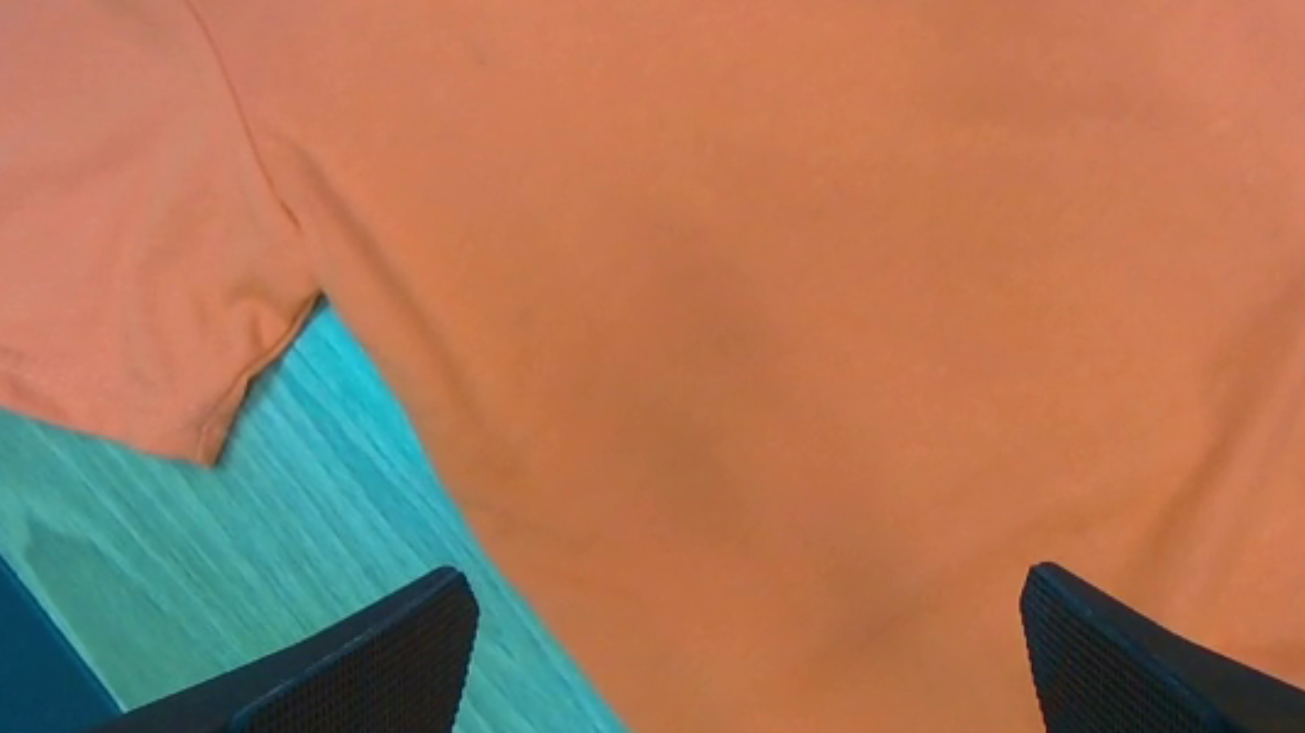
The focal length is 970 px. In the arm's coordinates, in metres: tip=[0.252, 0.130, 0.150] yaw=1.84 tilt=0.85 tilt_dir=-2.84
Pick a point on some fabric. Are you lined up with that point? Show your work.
Fabric: pixel (824, 252)
Spot straight below the gripper: (779, 519)
Gap right in the picture: about 0.014 m
Gap up in the picture: about 0.078 m
Picture right, in the arm's axes = (cos(yaw), sin(yaw)) = (cos(1.84), sin(1.84)) = (-0.266, 0.964)
Picture up, in the arm's axes = (-sin(yaw), cos(yaw)) = (-0.964, -0.266)
Move = gap right * picture right + gap up * picture up = 0.014 * (-0.266, 0.964) + 0.078 * (-0.964, -0.266) = (-0.079, -0.007) m
New position = tip + move = (0.252, 0.130) + (-0.079, -0.007) = (0.173, 0.123) m
Length of the move = sqrt((-0.079)^2 + (-0.007)^2) = 0.079 m
Lined up (within 0.02 m)? 0.079 >= 0.02, so no
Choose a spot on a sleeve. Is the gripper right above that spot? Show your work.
Sleeve: pixel (150, 274)
Spot straight below the gripper: (779, 519)
Gap right in the picture: about -0.191 m
Gap up in the picture: about 0.076 m
Picture right, in the arm's axes = (cos(yaw), sin(yaw)) = (cos(1.84), sin(1.84)) = (-0.266, 0.964)
Picture up, in the arm's axes = (-sin(yaw), cos(yaw)) = (-0.964, -0.266)
Move = gap right * picture right + gap up * picture up = -0.191 * (-0.266, 0.964) + 0.076 * (-0.964, -0.266) = (-0.022, -0.204) m
New position = tip + move = (0.252, 0.130) + (-0.022, -0.204) = (0.230, -0.074) m
Length of the move = sqrt((-0.022)^2 + (-0.204)^2) = 0.205 m
Lined up (within 0.02 m)? 0.205 >= 0.02, so no
